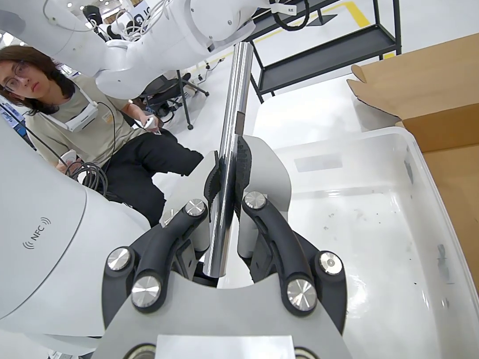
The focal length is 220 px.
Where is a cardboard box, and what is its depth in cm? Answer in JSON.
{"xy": [459, 95], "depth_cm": 25.7}
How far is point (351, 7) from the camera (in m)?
2.38
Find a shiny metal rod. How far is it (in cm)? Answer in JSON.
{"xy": [223, 203], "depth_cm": 12.0}
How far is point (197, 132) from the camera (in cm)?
216.3
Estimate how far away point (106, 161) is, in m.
0.92
